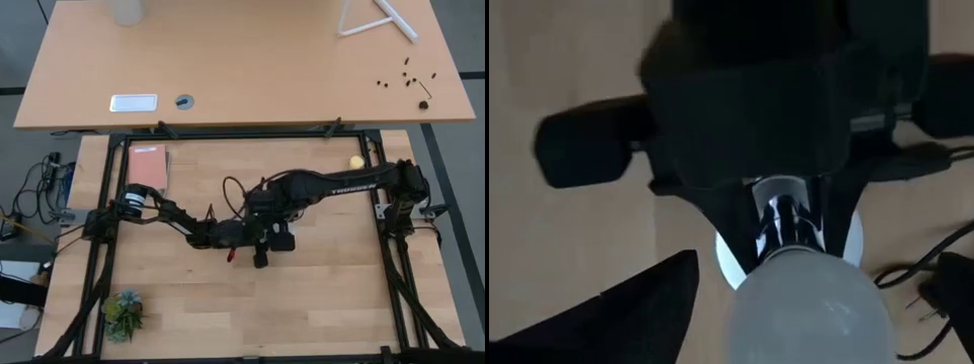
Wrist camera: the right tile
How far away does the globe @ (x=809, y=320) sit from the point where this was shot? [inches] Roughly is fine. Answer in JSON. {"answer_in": 4}
